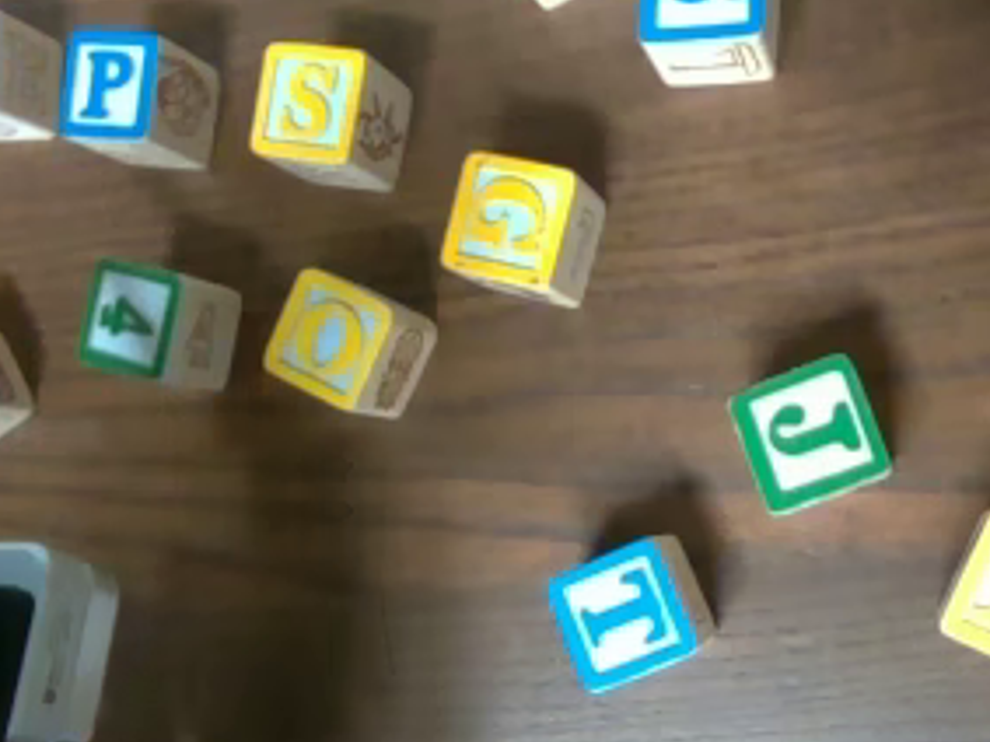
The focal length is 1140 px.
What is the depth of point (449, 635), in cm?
32.1
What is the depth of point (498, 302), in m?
0.315
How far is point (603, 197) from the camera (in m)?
0.307
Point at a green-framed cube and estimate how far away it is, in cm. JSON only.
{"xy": [809, 435], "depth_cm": 26.4}
